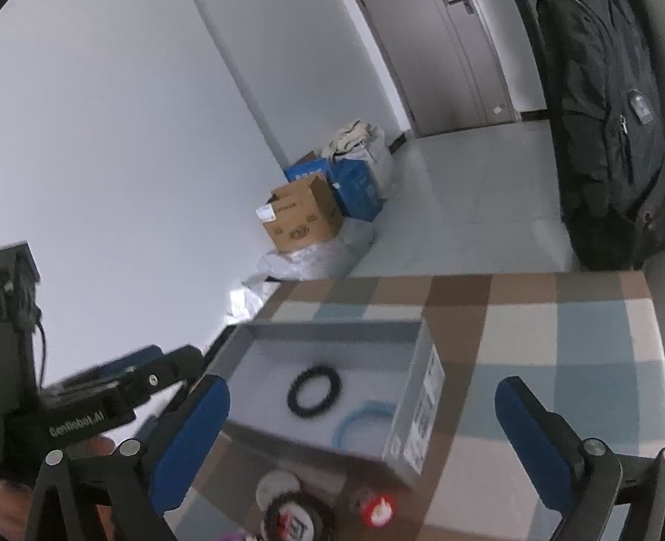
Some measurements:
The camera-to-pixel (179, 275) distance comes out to 40 in.
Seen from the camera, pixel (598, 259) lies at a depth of 13 in.
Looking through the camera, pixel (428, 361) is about 7 in away.
